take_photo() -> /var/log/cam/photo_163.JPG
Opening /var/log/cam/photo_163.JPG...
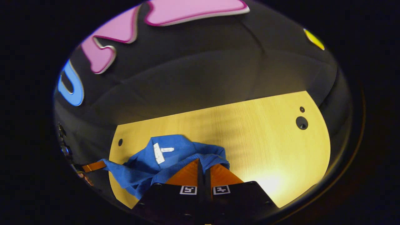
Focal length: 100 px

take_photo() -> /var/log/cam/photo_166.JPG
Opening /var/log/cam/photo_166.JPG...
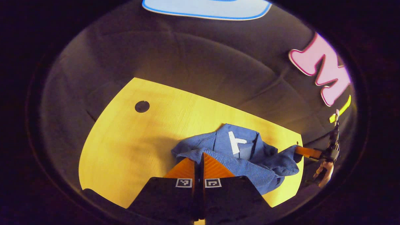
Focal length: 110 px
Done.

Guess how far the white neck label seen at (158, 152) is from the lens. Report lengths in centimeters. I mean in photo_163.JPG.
31.1 centimetres
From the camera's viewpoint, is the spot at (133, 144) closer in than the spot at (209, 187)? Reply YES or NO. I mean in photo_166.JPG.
NO
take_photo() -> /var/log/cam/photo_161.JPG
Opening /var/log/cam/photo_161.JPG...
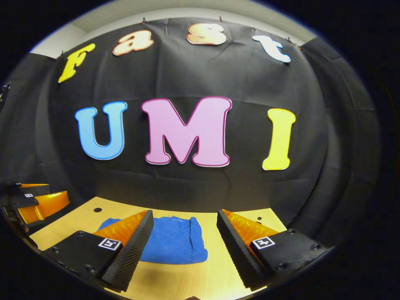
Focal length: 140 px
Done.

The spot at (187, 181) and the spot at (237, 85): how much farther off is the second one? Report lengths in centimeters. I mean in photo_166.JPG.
25.8 centimetres
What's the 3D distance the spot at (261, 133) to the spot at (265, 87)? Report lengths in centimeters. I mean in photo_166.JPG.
26.4 centimetres
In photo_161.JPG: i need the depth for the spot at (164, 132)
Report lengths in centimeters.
50.0 centimetres
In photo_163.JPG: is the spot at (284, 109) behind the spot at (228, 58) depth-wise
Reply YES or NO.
YES
